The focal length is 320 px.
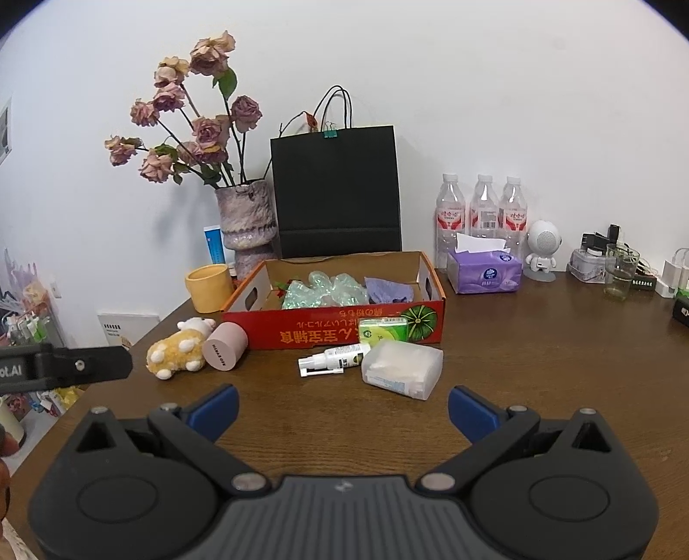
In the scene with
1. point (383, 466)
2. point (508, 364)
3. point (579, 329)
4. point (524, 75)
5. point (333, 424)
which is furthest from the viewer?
point (524, 75)

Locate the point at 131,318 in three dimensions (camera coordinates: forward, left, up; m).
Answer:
(1.046, 0.828, -0.131)

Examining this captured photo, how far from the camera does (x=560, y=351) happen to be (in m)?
0.392

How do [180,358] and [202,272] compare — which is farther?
[202,272]

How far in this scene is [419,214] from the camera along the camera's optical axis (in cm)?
71.8

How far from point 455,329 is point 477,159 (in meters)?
0.401

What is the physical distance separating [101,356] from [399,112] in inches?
27.39

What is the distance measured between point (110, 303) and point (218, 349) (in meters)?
1.004

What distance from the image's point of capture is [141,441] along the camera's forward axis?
0.069m

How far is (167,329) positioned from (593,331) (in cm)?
79.6

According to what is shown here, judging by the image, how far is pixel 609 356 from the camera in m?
0.358

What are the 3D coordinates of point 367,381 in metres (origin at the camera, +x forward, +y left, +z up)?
(0.375, -0.028, -0.122)

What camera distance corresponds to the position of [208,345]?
420 millimetres

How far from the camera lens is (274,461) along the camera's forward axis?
280 mm

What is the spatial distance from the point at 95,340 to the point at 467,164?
164.5 cm

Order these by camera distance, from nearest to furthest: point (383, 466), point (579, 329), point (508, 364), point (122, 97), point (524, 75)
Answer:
point (383, 466)
point (508, 364)
point (579, 329)
point (524, 75)
point (122, 97)

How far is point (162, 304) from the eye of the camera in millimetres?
990

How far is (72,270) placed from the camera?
1052 mm

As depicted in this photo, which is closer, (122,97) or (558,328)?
(558,328)

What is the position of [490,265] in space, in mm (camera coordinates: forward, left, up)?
(565, -273, 31)

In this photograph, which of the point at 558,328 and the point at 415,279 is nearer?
the point at 558,328

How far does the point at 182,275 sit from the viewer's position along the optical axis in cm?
92.2

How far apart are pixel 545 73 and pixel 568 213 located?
343 mm
